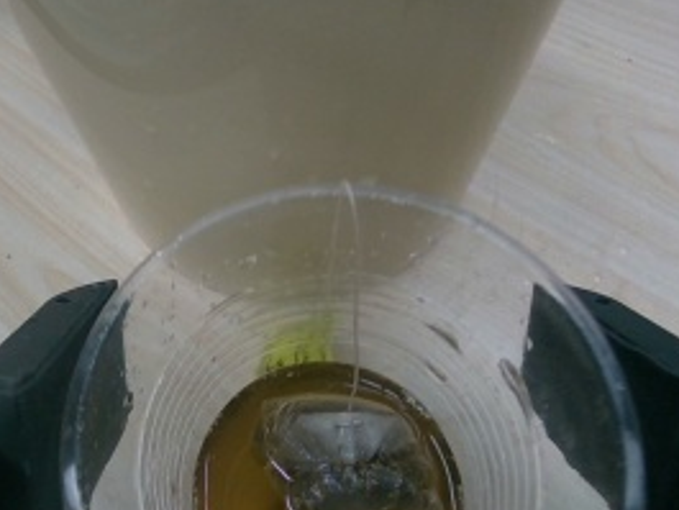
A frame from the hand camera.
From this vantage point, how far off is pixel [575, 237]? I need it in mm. 206 millimeters
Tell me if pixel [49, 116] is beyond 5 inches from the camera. yes
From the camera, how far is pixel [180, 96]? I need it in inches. 4.5 inches
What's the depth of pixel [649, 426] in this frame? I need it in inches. 3.0 inches
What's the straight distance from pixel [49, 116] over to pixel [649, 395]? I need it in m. 0.231 meters
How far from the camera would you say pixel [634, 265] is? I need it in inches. 7.9 inches
